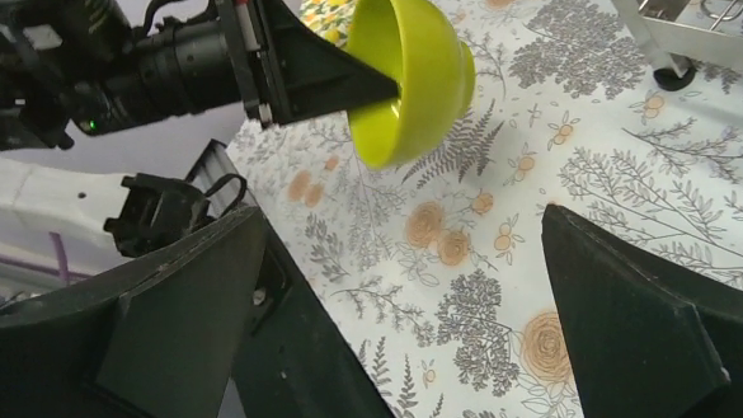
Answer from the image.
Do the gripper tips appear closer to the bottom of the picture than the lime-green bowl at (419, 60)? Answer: yes
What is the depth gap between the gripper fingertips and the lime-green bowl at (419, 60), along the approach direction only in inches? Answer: 4.8 inches
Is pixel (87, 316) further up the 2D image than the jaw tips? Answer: no
